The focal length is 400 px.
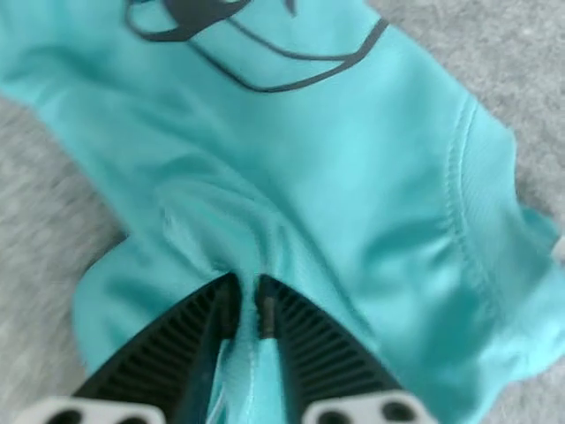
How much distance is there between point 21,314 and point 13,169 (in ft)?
0.20

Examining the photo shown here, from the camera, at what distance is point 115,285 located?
0.14m

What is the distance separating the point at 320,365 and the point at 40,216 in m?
0.14

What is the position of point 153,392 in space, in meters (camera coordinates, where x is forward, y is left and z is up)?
(0.080, 0.028, -0.036)

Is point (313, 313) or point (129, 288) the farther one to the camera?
point (129, 288)

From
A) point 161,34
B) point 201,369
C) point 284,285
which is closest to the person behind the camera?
point 201,369

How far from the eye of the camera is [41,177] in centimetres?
17.2

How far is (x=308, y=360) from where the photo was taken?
0.09 meters

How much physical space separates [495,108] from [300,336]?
140 mm

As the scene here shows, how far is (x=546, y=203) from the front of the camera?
0.581 feet

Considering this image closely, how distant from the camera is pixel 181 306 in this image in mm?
104

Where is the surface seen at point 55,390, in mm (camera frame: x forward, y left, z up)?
(171, 101, -77)

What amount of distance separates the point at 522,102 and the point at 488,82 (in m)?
0.02

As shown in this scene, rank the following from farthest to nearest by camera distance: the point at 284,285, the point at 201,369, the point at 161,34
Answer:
the point at 161,34
the point at 284,285
the point at 201,369

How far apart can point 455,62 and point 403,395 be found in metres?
0.15

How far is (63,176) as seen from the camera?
0.17m

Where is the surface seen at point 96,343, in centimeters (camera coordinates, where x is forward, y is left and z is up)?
(14.2, 6.9, -4.6)

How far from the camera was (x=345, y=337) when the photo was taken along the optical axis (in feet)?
0.32

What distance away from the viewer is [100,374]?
0.268ft

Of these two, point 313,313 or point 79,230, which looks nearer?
point 313,313

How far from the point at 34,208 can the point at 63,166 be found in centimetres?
2.2

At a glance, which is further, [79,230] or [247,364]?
[79,230]

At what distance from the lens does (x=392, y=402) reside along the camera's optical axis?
76 mm
